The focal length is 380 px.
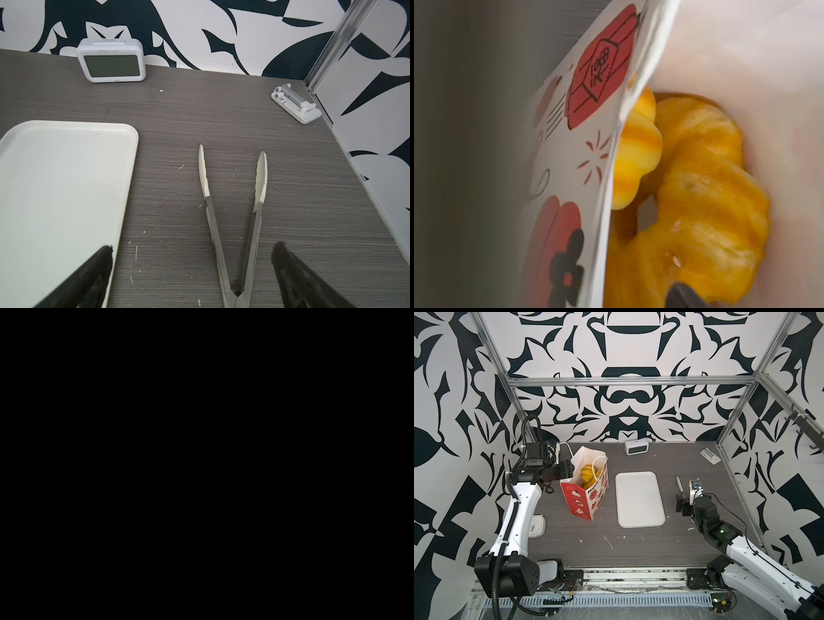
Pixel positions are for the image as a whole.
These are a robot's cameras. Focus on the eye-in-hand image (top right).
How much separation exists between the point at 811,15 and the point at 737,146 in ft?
0.292

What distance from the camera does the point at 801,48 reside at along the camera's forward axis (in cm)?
19.8

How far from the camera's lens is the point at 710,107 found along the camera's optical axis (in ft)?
0.814

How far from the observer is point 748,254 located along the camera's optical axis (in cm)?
22.8

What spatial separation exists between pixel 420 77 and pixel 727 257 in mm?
267

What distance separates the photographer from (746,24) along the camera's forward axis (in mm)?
188

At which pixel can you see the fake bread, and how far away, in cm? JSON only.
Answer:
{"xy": [706, 200], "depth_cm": 22.6}

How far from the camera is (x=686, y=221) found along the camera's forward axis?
22.5cm

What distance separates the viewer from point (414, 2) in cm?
31.2

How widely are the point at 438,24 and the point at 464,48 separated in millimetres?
33

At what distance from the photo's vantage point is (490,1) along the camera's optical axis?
34.7cm

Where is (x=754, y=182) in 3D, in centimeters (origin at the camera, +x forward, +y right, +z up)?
(24.1, 7.1, -1.2)

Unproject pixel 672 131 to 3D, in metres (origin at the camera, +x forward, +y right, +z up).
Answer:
(0.243, 0.029, 0.014)

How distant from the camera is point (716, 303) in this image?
0.250m

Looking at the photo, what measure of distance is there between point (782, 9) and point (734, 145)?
9.0 centimetres
